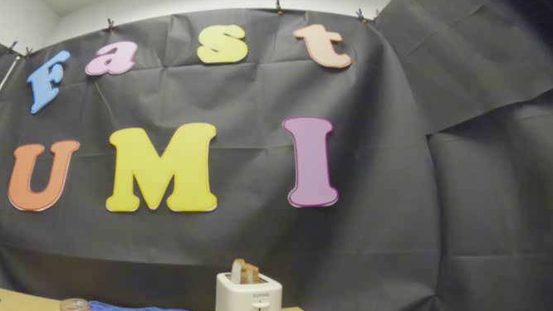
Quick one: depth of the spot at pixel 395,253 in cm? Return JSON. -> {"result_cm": 76.0}
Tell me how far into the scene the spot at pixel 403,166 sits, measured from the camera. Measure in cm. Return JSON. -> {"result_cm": 85.5}
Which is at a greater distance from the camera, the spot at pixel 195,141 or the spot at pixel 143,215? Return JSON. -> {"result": "spot at pixel 195,141"}
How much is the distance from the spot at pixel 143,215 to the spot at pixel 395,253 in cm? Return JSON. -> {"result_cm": 79.1}
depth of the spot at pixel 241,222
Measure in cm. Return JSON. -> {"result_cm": 74.4}
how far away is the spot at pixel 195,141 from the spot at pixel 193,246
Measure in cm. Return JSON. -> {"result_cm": 36.2}
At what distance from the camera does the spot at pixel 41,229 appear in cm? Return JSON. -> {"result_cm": 60.8}
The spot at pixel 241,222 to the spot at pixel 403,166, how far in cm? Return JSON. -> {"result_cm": 57.6}
